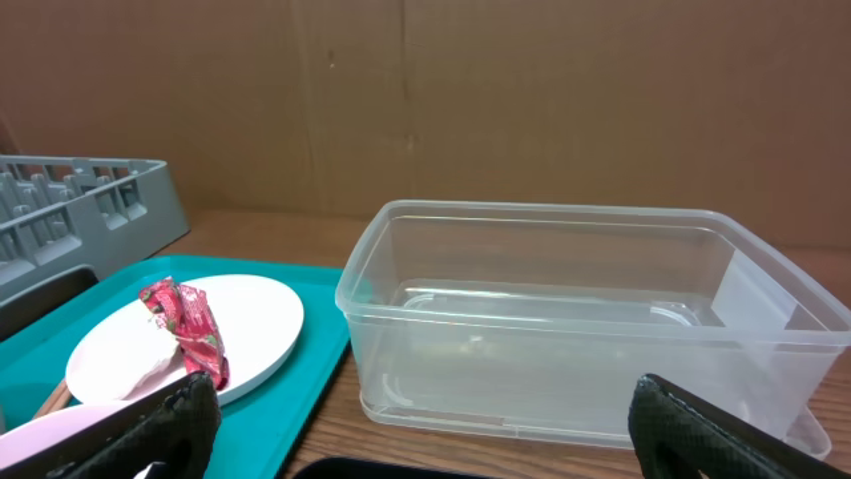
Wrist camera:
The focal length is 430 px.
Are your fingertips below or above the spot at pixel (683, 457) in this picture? In the picture, the fingertips are above the spot at pixel (683, 457).
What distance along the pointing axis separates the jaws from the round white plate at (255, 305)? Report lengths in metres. 0.291 m along the approach axis.
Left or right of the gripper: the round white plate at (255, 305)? Left.
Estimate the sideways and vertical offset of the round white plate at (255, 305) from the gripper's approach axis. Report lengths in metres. Go 0.168 m to the left and 0.169 m down.
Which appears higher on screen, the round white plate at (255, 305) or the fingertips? The round white plate at (255, 305) is higher in the image.
